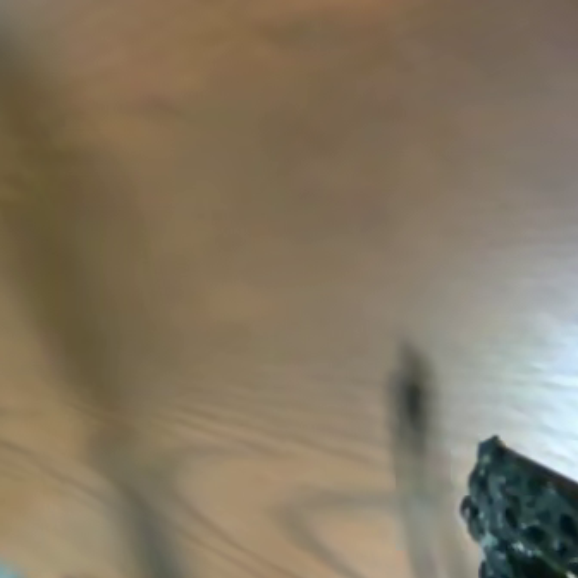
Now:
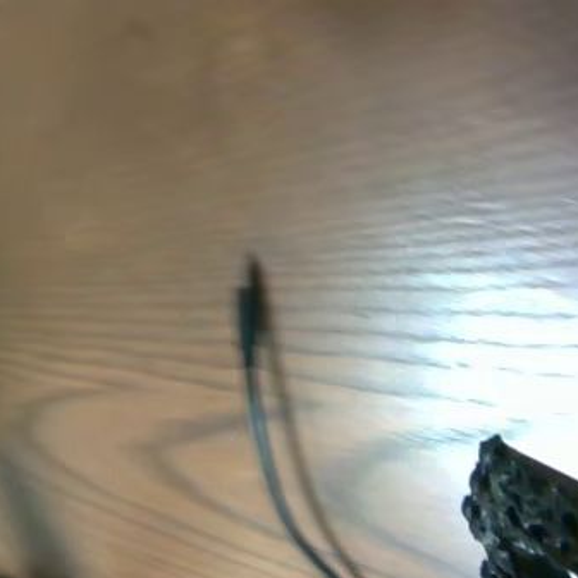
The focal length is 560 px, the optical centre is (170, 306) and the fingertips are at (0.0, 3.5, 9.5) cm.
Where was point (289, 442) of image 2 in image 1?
[443, 527]
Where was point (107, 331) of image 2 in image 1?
[256, 396]
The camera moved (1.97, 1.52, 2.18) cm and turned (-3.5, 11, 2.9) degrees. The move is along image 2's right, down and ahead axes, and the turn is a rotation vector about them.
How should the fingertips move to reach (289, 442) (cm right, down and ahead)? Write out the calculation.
In image 1: (443, 527)
Lens distortion: small
With the camera's turn undone = (443, 527) rotated by (3.5, -11, -2.9) degrees = (325, 464)
Disparity in x = 325 - 289 = 36 px
Pixels from centre = 325 - 170 = 155 px
Depth = (focal length * move right - pixels from centre * move ahead) / disparity = (560 * 1.97 - 155 * 2.18) / 36 = (1103.2 - 337.9) / 36 = 765.3 / 36 = 21.3 cm
Right of the camera = (x - centre x) * depth / focal length = (289 - 170) * 21.3 / 560 = 4.5 cm
Down from the camera = (y - centre y) * depth / focal length = (442 - 306) * 21.3 / 560 = 5.2 cm
Offset = (right, down, depth) - fingertips = (4.5, 5.2, 21.3) - (0.0, 3.5, 9.5) = (4.5, 1.7, 11.8) cm
Would closing now pinch that exact spot? no
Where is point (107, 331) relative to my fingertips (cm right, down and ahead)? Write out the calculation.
In image 1: (256, 396)
Lens distortion: small
With the camera's turn undone = (256, 396) rotated by (3.5, -11, -2.9) degrees = (151, 359)
Disparity in x = 151 - 107 = 44 px
Pixels from centre = 151 - 170 = -19 px
Depth = (focal length * move right - pixels from centre * move ahead) / disparity = (560 * 1.97 - (-19) * 2.18) / 44 = (1103.2 - (-41.42)) / 44 = 1144.62 / 44 = 26.0 cm
Right of the camera = (x - centre x) * depth / focal length = (107 - 170) * 26.0 / 560 = -2.9 cm
Down from the camera = (y - centre y) * depth / focal length = (331 - 306) * 26.0 / 560 = 1.2 cm
Offset = (right, down, depth) - fingertips = (-2.9, 1.2, 26.0) - (0.0, 3.5, 9.5) = (-2.9, -2.3, 16.5) cm
Would closing now pinch that exact spot? no
